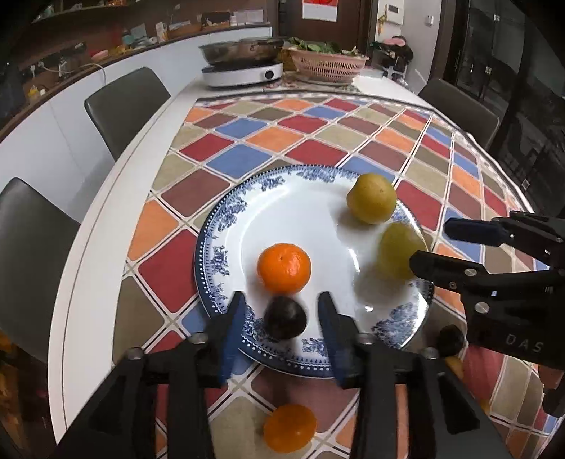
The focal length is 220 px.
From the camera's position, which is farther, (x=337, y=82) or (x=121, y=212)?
(x=337, y=82)

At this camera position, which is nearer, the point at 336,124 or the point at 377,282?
the point at 377,282

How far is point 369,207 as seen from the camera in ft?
0.606

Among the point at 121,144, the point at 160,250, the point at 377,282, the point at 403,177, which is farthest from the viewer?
the point at 121,144

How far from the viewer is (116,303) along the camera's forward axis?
0.521 ft

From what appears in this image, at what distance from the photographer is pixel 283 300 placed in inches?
5.31

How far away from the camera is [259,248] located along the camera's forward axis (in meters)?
0.194

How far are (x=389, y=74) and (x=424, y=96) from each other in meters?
1.276

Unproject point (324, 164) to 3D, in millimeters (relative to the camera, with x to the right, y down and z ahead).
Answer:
(55, -86, 279)

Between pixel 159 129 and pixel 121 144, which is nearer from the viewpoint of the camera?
pixel 159 129

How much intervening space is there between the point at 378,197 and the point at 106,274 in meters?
0.282

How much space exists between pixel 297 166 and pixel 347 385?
0.230m

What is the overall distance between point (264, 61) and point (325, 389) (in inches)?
27.41

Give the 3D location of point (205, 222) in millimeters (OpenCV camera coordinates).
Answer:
(-72, -7, 198)

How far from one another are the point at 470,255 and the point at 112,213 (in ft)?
1.489

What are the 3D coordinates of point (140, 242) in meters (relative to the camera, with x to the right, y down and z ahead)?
(-0.152, 0.012, 0.202)

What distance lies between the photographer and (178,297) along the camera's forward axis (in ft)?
0.551

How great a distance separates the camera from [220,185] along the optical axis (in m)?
0.254

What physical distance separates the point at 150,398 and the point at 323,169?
257mm

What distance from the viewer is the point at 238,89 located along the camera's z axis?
0.516 meters

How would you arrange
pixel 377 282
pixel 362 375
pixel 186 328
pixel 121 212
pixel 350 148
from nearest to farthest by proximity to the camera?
pixel 362 375
pixel 186 328
pixel 377 282
pixel 121 212
pixel 350 148

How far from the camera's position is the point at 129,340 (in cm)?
13.9

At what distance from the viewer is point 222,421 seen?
107 mm
